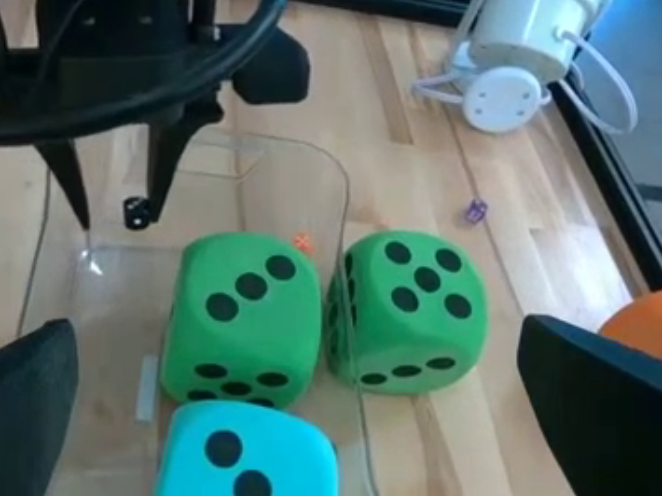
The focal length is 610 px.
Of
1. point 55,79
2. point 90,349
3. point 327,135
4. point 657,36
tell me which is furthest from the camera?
point 657,36

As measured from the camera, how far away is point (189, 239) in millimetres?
428

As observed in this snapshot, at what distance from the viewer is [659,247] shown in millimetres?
553

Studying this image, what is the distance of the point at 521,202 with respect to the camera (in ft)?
1.841

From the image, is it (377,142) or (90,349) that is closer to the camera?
(90,349)

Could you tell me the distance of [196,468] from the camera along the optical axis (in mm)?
257

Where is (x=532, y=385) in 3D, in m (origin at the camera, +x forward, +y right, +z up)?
(0.110, 0.035, -0.024)

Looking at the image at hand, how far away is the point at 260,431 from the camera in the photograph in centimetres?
27.5

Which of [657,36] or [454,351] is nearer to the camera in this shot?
[454,351]

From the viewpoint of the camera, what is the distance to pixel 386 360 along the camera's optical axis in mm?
361

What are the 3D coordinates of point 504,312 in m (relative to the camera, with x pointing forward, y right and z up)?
(0.478, 0.129, -0.049)

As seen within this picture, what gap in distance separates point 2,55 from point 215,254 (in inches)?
5.52

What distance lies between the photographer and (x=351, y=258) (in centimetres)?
38.0

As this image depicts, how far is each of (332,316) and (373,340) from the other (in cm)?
5.2

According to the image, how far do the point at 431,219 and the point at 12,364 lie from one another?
0.453 m

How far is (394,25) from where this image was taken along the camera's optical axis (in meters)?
0.681

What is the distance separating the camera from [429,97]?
2.022 feet

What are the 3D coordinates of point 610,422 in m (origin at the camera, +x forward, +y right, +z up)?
(0.090, 0.039, -0.024)

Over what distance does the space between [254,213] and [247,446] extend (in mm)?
225

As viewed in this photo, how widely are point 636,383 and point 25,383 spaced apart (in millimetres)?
83

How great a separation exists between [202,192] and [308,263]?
151mm

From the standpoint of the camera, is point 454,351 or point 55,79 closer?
point 55,79

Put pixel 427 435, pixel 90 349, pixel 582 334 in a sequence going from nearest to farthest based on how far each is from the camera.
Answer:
1. pixel 582 334
2. pixel 90 349
3. pixel 427 435
